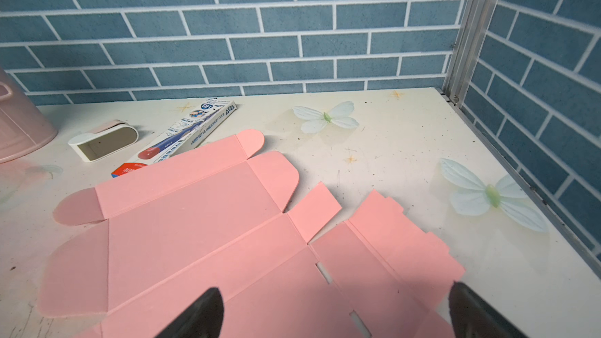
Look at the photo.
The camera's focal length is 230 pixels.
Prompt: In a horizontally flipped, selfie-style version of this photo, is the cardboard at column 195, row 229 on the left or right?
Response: right

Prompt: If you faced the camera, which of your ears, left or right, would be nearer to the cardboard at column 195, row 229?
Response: right

